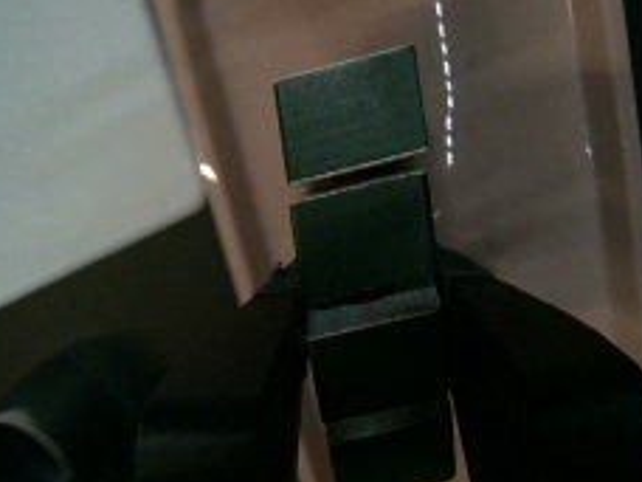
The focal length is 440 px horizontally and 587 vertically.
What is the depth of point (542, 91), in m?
0.17
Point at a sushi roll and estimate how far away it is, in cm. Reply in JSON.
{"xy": [353, 128], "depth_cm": 9.8}
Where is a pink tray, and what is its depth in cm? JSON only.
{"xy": [547, 142], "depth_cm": 17.0}
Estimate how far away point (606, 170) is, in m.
0.17
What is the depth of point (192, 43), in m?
0.16
